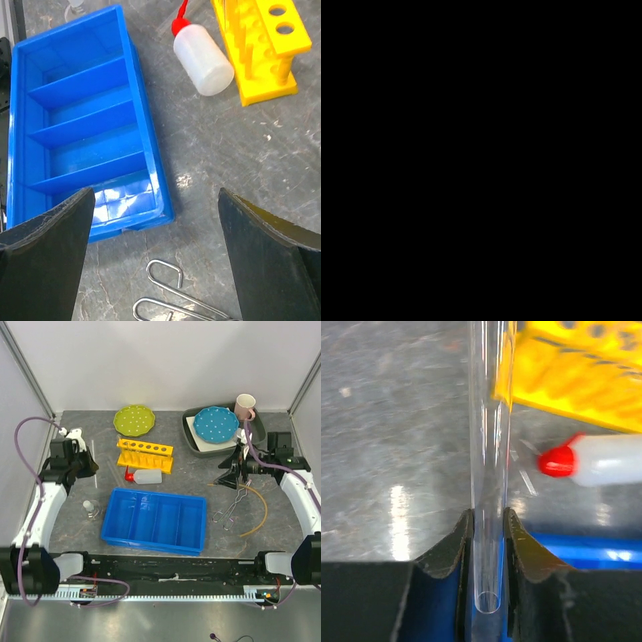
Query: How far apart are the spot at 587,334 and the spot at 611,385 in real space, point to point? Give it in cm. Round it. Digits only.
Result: 11
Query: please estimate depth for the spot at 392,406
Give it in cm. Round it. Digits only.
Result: 29
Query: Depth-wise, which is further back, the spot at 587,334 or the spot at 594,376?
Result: spot at 594,376
